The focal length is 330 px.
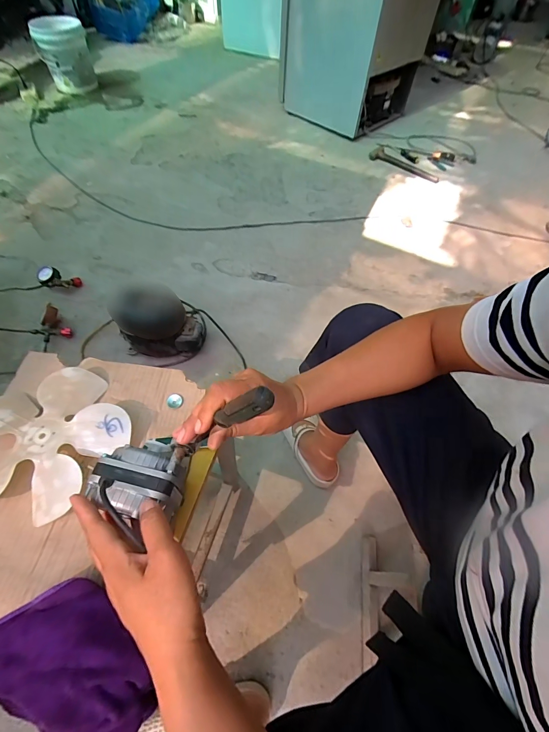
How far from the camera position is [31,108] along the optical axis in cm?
160.6

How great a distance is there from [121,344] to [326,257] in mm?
792

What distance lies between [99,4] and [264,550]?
289.9cm

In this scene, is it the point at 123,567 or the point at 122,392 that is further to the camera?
the point at 122,392

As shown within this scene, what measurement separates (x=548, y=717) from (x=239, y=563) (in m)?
0.635

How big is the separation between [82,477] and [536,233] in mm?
1804

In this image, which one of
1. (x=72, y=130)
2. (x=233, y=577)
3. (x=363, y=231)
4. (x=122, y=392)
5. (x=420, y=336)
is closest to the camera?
(x=420, y=336)

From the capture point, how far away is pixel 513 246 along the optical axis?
131.0cm

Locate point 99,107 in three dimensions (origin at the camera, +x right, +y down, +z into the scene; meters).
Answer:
(-0.894, -1.324, 1.674)

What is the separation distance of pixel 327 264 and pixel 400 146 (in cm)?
99.1

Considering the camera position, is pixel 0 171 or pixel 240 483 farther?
pixel 0 171

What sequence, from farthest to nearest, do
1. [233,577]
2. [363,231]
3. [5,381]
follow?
[363,231], [5,381], [233,577]

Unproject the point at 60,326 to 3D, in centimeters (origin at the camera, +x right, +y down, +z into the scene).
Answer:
(-67.3, -12.5, 102.6)

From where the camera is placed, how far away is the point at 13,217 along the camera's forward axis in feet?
4.129

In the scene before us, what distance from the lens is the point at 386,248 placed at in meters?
1.284

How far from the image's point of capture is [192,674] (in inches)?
8.82

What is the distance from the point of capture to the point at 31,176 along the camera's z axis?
1402 millimetres

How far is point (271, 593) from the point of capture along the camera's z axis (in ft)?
2.291

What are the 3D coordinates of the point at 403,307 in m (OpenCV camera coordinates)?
(0.460, -0.207, 1.161)

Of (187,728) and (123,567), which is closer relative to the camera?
(187,728)

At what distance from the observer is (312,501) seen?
2.630 ft

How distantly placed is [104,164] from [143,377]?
4.740ft

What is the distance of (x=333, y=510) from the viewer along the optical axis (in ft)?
2.628
